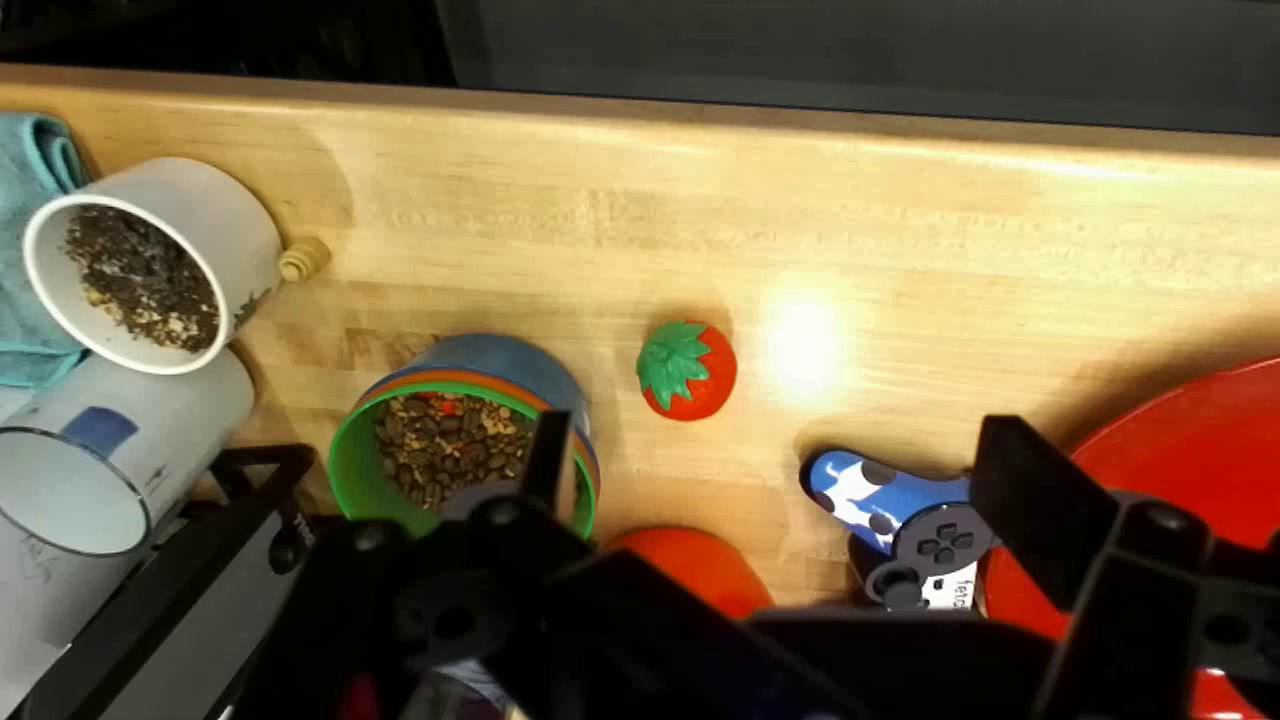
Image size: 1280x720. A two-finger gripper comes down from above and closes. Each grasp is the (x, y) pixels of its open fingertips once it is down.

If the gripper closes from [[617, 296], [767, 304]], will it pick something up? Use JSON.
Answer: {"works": false, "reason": "slips"}

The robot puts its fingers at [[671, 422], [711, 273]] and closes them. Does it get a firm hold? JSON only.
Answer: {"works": true}

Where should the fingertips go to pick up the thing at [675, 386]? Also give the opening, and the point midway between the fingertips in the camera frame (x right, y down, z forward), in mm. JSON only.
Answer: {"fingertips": [[617, 347], [759, 358]], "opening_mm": 64, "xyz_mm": [21, -3, 330]}

